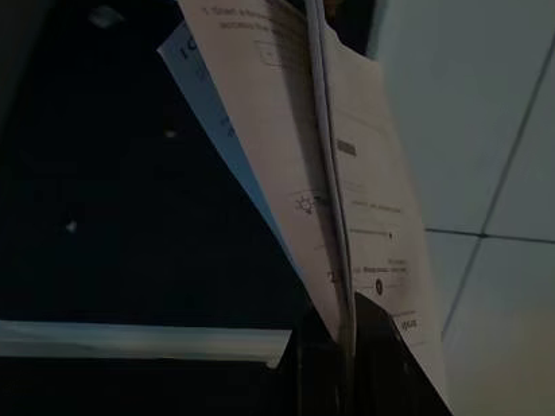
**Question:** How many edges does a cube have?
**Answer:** A cube has 12 edges.

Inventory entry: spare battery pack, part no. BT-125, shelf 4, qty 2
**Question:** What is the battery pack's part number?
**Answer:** The battery pack's part number is BT-125.

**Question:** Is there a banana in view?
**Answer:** No, there is no banana in view.

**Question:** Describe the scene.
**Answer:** The photo is very dim and shows printed papers standing upright near the dark jaws at the bottom edge, with a bluish sheet behind paler ones. To the left is a dark area with a pale strip running across its lower part. To the right is a light, tiled-looking surface with dark lines.

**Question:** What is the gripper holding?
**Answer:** It appears to be holding some printed paper sheets or leaflets between its dark jaws.

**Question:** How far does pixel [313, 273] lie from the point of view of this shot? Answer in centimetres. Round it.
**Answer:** 9 centimetres

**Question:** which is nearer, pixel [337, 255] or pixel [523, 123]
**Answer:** pixel [337, 255]

